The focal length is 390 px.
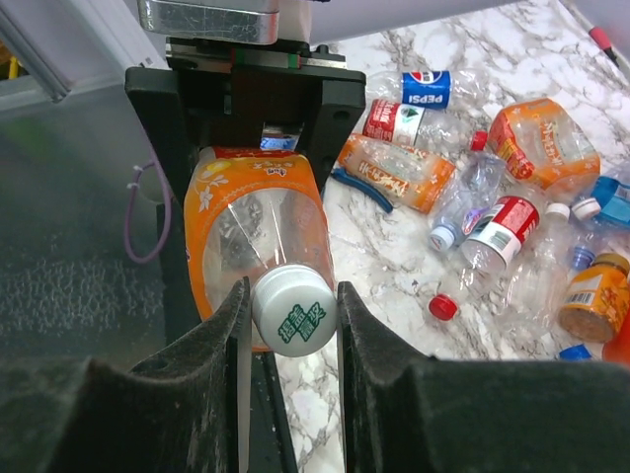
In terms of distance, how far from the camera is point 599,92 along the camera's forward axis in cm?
66.5

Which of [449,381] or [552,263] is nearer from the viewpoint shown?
[449,381]

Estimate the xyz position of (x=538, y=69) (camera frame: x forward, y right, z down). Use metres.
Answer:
(0.698, 0.409, -0.305)

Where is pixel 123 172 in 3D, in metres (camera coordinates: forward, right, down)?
(0.656, -0.325, -0.109)

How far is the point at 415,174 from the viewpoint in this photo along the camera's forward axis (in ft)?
1.87

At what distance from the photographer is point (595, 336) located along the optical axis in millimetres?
453

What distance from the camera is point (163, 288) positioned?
0.56m

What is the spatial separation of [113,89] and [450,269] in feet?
2.31

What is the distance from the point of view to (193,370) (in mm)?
69

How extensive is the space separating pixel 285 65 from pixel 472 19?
781mm

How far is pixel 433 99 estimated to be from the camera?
0.63 metres

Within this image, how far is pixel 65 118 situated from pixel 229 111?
71.1cm

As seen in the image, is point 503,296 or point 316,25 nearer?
point 503,296

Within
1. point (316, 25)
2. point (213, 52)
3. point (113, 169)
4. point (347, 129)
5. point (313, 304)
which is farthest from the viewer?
point (316, 25)

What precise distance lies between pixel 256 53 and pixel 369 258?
0.42 m

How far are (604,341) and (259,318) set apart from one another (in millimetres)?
505

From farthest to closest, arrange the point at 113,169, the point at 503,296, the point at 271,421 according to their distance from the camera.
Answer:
1. the point at 113,169
2. the point at 503,296
3. the point at 271,421

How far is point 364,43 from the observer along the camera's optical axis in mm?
758

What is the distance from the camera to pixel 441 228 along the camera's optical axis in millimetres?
526

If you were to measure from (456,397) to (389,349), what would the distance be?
5.1 cm

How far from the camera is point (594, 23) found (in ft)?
2.45

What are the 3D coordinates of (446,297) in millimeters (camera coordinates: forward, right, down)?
(479, 164, 76)
